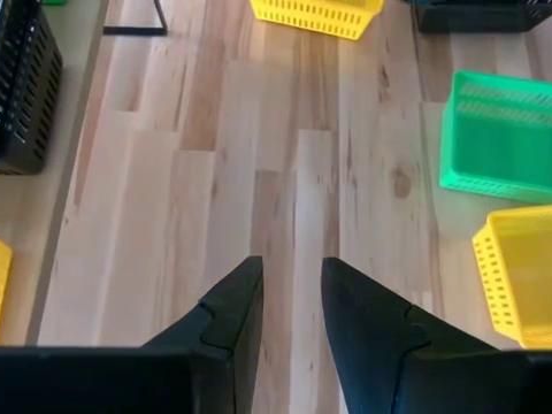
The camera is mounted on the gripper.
depth of the surface at column 544, row 263 (mm): 367
closer to camera (the surface at column 451, row 282 vs the surface at column 114, row 44): surface at column 451, row 282
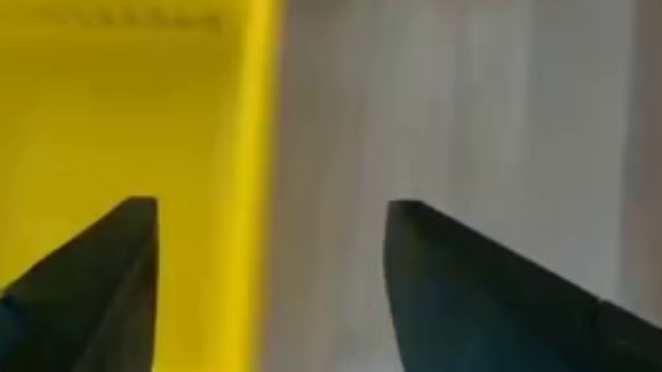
depth of the surface at column 491, row 351 (mm): 81
closer to camera (the surface at column 72, row 346 vs the surface at column 285, row 160): surface at column 72, row 346
